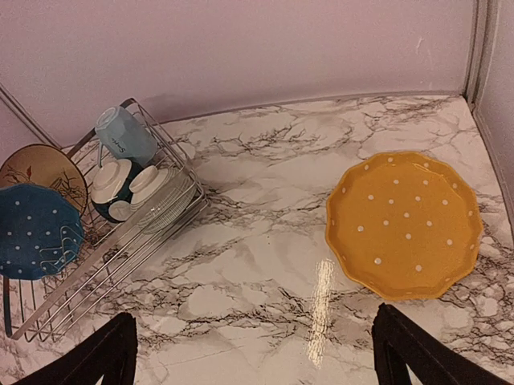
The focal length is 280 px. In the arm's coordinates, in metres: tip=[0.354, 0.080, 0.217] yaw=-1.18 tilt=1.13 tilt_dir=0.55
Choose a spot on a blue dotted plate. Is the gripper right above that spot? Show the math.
Blue dotted plate: at (42, 233)
Where the gripper would land: (314, 354)
Offset right in the picture ≈ -0.383 m
Offset up in the picture ≈ 0.146 m
Picture right, in the arm's axes = (cos(yaw), sin(yaw)) = (cos(-1.18), sin(-1.18)) = (0.381, -0.925)
Picture up, in the arm's axes = (-sin(yaw), cos(yaw)) = (0.925, 0.381)
Move = offset right × picture right + offset up × picture up = -0.383 × (0.381, -0.925) + 0.146 × (0.925, 0.381) = (-0.011, 0.410) m
New position = tip + move = (0.354, 0.080) + (-0.011, 0.410) = (0.343, 0.490) m
Distance to move = √((-0.011)² + 0.410²) = 0.410 m
Lined up (within 0.02 m)? 0.410 ≥ 0.02, so no
